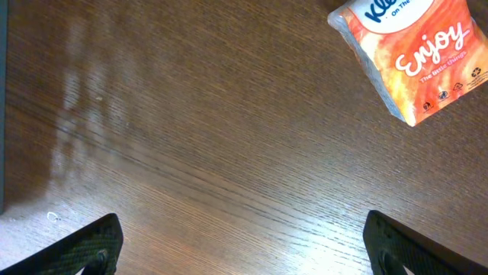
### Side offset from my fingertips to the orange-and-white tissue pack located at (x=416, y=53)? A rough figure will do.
Should be 3 in to the right.

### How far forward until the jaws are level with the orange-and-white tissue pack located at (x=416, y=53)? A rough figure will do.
Around 2 in forward.

